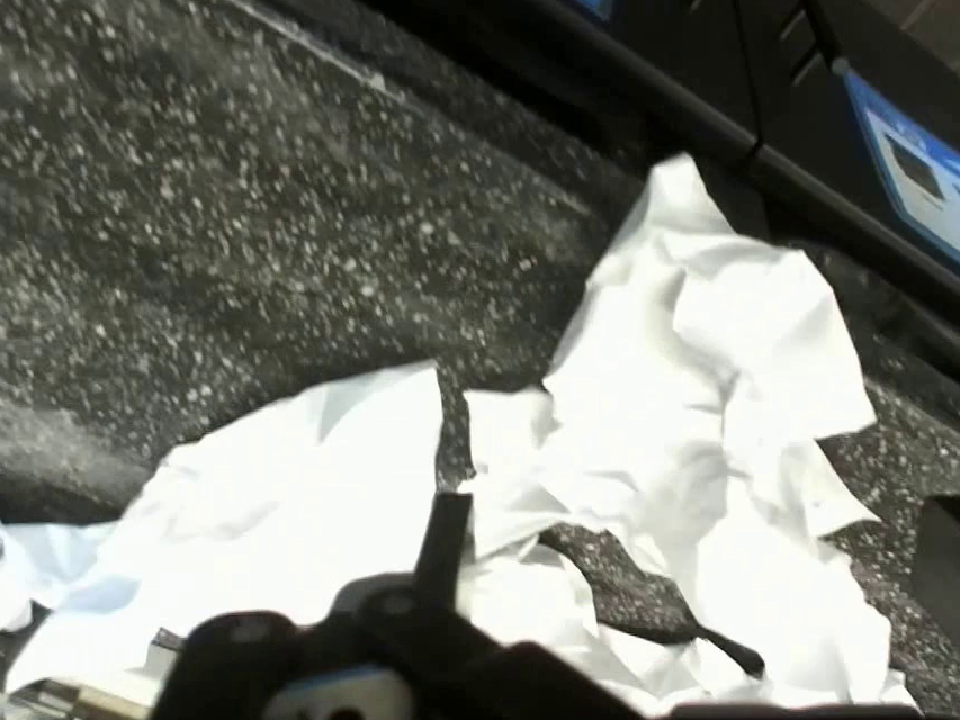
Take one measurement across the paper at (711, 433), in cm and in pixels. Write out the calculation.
Actual size ~ 12.3 cm
Endpoints: (472, 445), (865, 426)
Apparent size = sqrt((865 - 472)**2 + (445 - 426)**2) = 393 px
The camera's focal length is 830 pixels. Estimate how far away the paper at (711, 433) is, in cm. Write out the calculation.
Depth = focal length * actual size / apparent size = 830 * 12.3 / 393 = 26.0 cm
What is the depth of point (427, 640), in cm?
10.6
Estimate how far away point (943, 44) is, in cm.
98.0
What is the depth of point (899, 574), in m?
0.33
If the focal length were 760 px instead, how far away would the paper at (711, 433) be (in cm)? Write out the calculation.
Depth = focal length * actual size / apparent size = 760 * 12.3 / 393 = 23.8 cm
